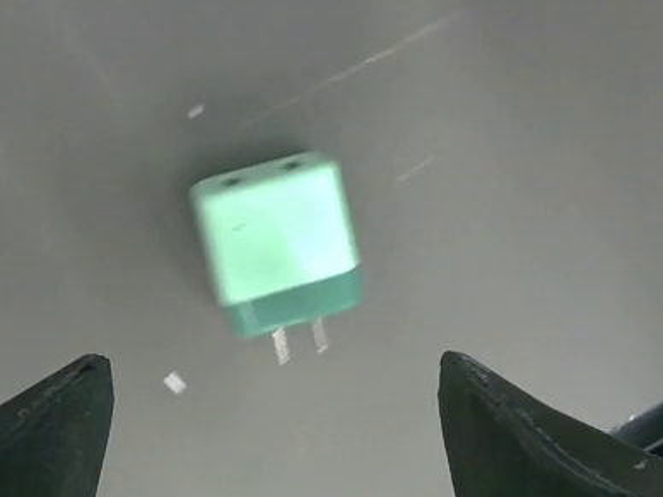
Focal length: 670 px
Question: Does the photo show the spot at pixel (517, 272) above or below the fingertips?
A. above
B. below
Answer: A. above

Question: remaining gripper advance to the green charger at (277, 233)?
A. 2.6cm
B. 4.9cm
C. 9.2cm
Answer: B. 4.9cm

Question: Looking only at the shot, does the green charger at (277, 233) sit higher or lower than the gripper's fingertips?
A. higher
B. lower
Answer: A. higher

